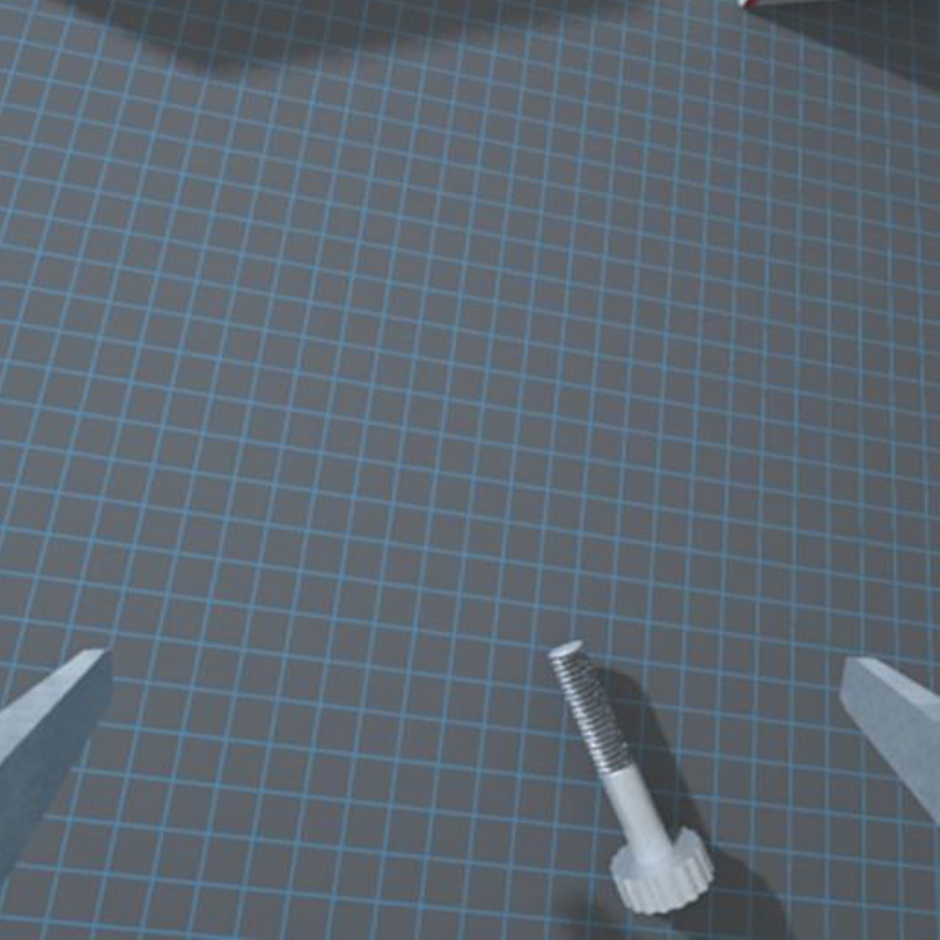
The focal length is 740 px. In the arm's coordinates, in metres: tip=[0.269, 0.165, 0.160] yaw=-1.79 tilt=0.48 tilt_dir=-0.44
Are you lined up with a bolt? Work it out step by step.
Bolt: at (653, 852)
Spot straight below the gripper: (421, 647)
Gap right in the image ~ 0.045 m
Gap up in the image ~ -0.038 m
Image right, in the arm's axes = (cos(yaw), sin(yaw)) = (cos(-1.79), sin(-1.79)) = (-0.217, -0.976)
Image up, in the arm's axes = (-sin(yaw), cos(yaw)) = (0.976, -0.217)
Move = gap right * image right + gap up * image up = 0.045 * (-0.217, -0.976) + (-0.038) * (0.976, -0.217) = (-0.047, -0.036) m
New position = tip + move = (0.269, 0.165) + (-0.047, -0.036) = (0.222, 0.129) m
Length of the move = sqrt((-0.047)**2 + (-0.036)**2) = 0.059 m
Lined up (within 0.02 m)? 0.059 >= 0.02, so no
